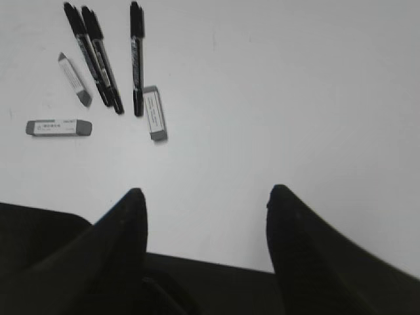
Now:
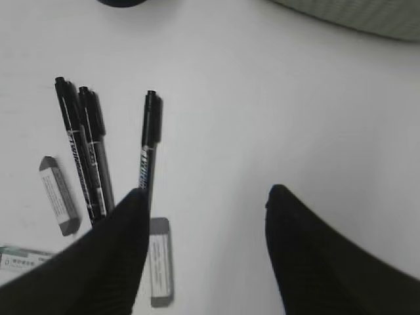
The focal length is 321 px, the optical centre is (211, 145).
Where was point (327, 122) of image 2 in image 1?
[261, 8]
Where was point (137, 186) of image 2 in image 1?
[131, 64]
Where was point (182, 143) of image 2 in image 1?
[160, 35]
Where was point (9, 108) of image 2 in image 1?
[31, 32]
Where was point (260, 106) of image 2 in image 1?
[212, 5]
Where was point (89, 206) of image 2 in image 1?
[97, 82]
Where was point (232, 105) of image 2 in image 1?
[193, 7]
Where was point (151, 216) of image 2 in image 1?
[144, 85]
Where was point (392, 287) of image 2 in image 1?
on the gripper
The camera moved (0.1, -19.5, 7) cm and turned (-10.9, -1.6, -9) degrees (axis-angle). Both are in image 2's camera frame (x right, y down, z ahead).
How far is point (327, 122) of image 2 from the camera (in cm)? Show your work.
Same point in image 1: (261, 8)
Lens distortion: small
Without the rotation = (261, 8) rotated by (10.9, 1.6, 9) degrees = (304, -61)
Shift in y = -61 − 122 = -183 px
Pixels from centre = -61 − 145 = -206 px
Depth = (focal length × move down − pixels from centre × move ahead) / shift = (321 × (-19.5) − (-206) × 7) / (-183) = (-6259.5 − (-1442)) / (-183) = -4817.5 / (-183) = 26.3 cm
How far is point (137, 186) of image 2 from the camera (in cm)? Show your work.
Same point in image 1: (131, 64)
Lens distortion: small
Without the rotation = (131, 64) rotated by (10.9, 1.6, 9) degrees = (154, -16)
Shift in y = -16 − 186 = -202 px
Pixels from centre = -16 − 145 = -161 px
Depth = (focal length × move down − pixels from centre × move ahead) / shift = (321 × (-19.5) − (-161) × 7) / (-202) = (-6259.5 − (-1127)) / (-202) = -5132.5 / (-202) = 25.4 cm
